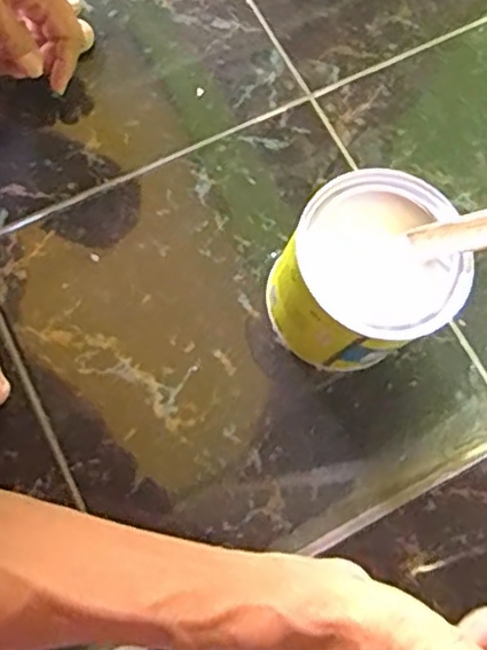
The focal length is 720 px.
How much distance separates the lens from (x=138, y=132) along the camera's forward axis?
1.868ft

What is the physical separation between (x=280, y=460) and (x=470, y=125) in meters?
0.315

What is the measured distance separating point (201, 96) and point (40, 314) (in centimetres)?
21.9

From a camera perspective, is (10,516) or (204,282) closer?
(10,516)

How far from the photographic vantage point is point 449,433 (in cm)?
54.7

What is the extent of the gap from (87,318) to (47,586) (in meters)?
0.244

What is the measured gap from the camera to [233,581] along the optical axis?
34.6cm

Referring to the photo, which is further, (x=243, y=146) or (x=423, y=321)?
(x=243, y=146)

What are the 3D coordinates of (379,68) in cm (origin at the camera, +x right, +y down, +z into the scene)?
(11.6, -21.9, 60.4)

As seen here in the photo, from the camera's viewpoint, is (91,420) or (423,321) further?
(91,420)

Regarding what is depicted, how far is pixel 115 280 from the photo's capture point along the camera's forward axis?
0.539 m

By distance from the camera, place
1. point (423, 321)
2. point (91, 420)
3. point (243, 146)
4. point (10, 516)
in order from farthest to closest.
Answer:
point (243, 146) → point (91, 420) → point (423, 321) → point (10, 516)

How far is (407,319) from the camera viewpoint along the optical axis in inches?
17.22

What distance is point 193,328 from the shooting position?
53.8 cm

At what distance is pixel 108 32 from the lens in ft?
1.910

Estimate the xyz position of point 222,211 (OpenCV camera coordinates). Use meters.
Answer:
(-0.016, -0.089, 0.558)

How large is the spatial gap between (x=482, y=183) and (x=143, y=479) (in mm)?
347

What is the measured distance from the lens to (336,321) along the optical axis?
1.397 feet

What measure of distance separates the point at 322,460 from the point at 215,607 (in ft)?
0.686

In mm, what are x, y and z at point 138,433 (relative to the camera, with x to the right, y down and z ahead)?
(-75, 74, 516)

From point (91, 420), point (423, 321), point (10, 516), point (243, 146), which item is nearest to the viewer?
point (10, 516)

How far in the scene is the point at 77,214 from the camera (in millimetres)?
547

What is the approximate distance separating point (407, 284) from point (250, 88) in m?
0.237
